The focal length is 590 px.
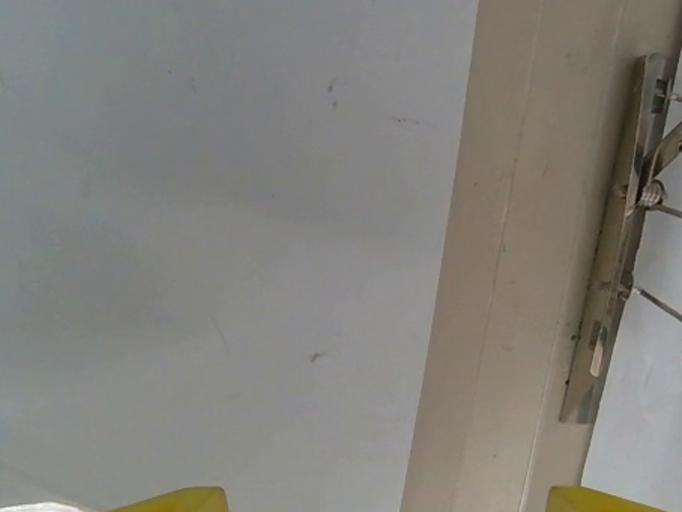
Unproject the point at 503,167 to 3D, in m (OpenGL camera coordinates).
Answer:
(0.039, 0.021, -0.141)

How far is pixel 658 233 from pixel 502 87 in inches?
2.61

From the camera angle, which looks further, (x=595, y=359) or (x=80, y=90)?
(x=595, y=359)

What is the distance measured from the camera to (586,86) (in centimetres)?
14.4

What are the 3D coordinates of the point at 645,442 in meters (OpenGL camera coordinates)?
(0.098, -0.060, -0.180)

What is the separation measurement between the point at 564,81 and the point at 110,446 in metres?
0.13

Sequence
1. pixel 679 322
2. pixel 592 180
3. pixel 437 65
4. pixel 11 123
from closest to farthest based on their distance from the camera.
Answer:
pixel 11 123, pixel 437 65, pixel 592 180, pixel 679 322

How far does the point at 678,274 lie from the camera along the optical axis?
0.552 ft

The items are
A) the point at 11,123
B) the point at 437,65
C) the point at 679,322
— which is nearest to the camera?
the point at 11,123

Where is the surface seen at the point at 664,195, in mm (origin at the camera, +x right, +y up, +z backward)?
(88, 16, -155)

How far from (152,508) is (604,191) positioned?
0.13 m

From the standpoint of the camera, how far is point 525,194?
145 mm

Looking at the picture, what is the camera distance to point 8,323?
0.11 meters

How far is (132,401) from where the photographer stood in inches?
4.87

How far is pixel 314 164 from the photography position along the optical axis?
12.6 centimetres

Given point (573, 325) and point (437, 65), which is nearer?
point (437, 65)

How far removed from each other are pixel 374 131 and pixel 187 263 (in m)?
0.05

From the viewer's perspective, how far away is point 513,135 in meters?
0.14

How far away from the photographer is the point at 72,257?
0.376 ft

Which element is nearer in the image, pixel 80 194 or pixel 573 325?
pixel 80 194

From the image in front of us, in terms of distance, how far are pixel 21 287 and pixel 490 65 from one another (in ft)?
0.35

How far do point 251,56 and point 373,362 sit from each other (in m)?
0.07

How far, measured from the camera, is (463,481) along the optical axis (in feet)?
0.52
